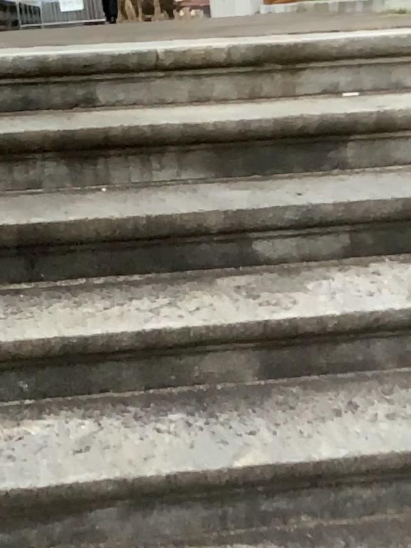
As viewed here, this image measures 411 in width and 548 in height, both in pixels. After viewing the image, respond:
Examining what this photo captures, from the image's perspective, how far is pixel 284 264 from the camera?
2.17m

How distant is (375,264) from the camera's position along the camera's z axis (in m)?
2.14

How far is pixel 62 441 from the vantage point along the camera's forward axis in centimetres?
179

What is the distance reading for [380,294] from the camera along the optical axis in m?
2.02

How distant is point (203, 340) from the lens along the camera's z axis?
2.07 m

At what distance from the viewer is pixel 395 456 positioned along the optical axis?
1.69m

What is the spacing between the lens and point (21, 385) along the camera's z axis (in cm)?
200

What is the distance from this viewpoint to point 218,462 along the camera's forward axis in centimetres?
171
